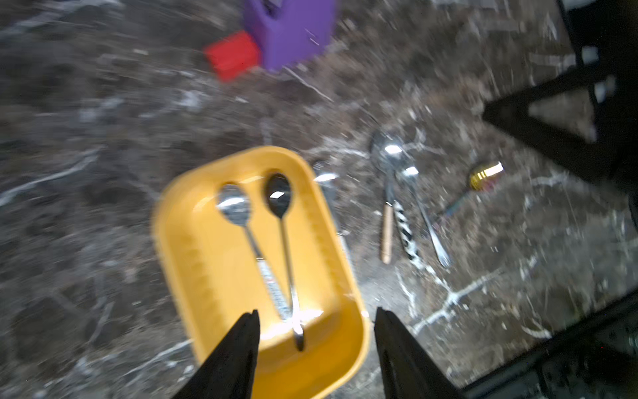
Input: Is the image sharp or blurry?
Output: Blurry
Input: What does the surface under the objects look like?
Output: It is a dark, marble-patterned surface with pale veins.
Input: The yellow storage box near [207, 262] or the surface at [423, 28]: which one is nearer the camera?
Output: yellow storage box near [207, 262]
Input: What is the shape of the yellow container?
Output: It is a rectangle with rounded corners.
